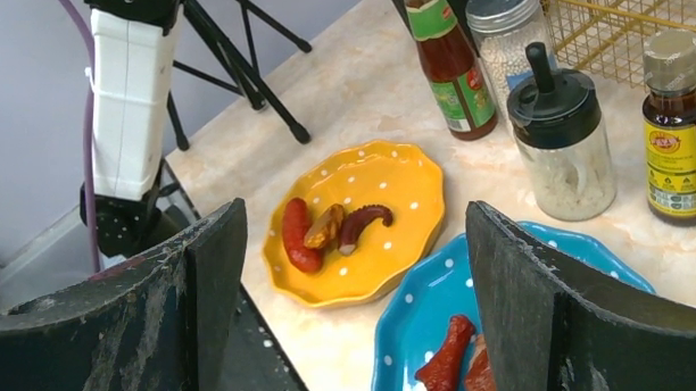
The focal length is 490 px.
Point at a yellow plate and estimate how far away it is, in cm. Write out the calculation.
Location: (383, 173)
Edges: (288, 293), (423, 153)
Apparent size = √((423 - 288)² + (293 - 153)²) = 194 px
True size ≈ 18.9 cm
Distance = focal length × true size / apparent size = 490 × 18.9 / 194 = 47.7 cm
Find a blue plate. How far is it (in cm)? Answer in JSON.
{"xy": [433, 297], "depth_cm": 39.0}
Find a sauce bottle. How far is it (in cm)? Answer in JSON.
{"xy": [447, 53], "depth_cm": 44.6}
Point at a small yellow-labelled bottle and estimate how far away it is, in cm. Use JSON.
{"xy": [678, 104], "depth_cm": 29.0}
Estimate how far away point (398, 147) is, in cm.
52.2
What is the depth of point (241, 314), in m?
0.479
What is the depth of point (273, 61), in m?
0.850
